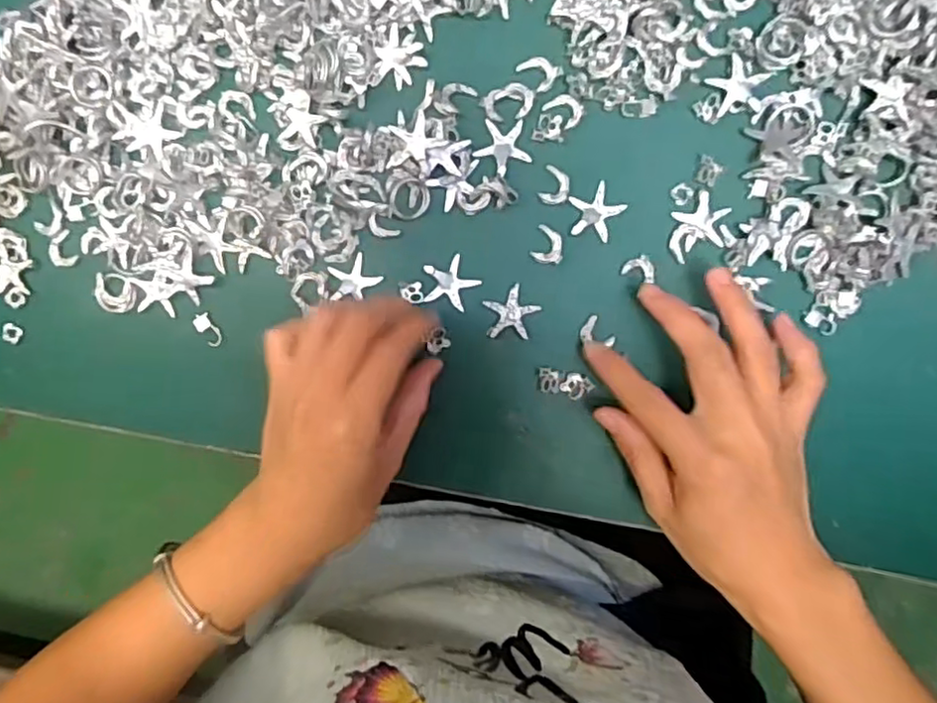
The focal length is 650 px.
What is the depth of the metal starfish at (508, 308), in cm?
33.6
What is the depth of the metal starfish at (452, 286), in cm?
33.6
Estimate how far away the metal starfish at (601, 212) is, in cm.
32.8
